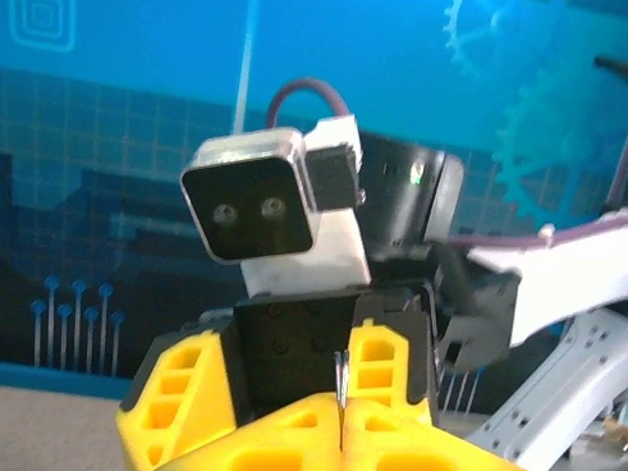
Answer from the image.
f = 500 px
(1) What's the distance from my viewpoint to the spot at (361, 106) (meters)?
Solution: 0.633 meters.
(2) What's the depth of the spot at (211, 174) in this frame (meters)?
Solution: 0.170 meters.
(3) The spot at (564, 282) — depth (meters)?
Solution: 0.333 meters.
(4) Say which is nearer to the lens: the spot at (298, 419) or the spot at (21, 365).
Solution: The spot at (298, 419).
